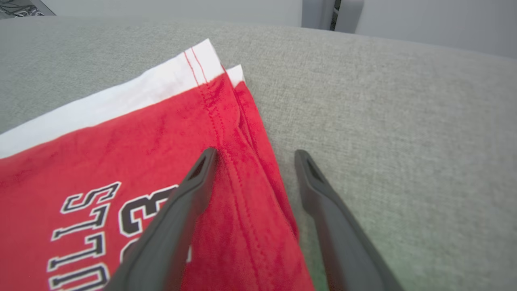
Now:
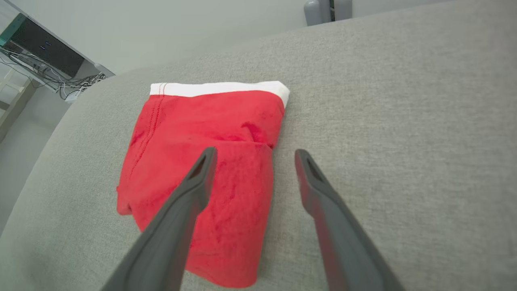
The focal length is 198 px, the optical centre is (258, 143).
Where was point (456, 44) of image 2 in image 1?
out of view
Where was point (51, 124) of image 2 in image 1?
out of view
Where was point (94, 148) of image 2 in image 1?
out of view
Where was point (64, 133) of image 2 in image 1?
out of view
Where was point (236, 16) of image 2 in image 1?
out of view
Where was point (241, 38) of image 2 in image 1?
[218, 11]
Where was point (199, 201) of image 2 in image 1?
on the gripper
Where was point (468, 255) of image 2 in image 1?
out of view
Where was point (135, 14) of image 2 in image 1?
out of view
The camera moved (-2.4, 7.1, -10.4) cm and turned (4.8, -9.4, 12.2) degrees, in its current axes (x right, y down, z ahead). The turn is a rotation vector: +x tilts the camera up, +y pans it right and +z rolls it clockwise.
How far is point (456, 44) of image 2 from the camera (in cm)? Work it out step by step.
In image 1: out of view, so can't triangulate
Depth ≈ 17.2 cm
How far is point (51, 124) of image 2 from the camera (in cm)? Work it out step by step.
In image 1: out of view, so can't triangulate
Depth ≈ 174.4 cm
